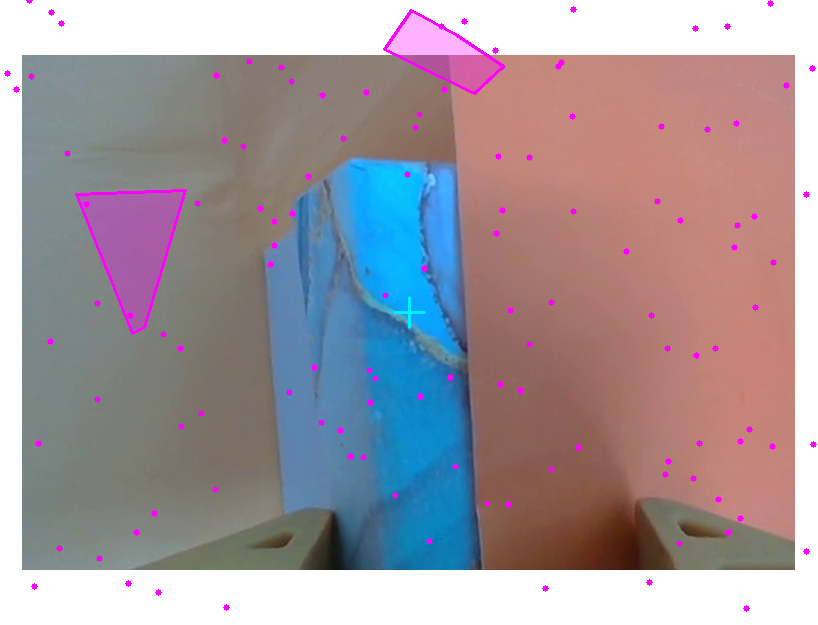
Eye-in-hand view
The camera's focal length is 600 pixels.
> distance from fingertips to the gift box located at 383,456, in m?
0.032 m
